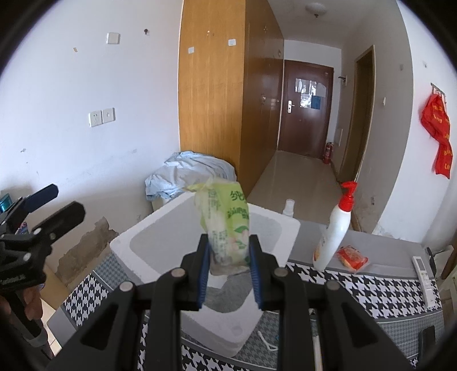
Tell me if the green tissue pack located at 227,228 would slide into a 7 centimeters opening without touching the sides. (yes/no) yes
Who is nearer to the camera, the green tissue pack located at 227,228 or the pale blue sheet located at 188,174? the green tissue pack
Does the white pump bottle located at 334,237 or the wardrobe located at 211,100 sit farther from the camera? the wardrobe
Which has the larger depth value, the red packet located at 353,258 or the open foam box located at 143,243? the red packet
What's the 3D distance the wardrobe located at 211,100 to the red packet located at 353,258? I need it in centimeters. 136.4 centimeters
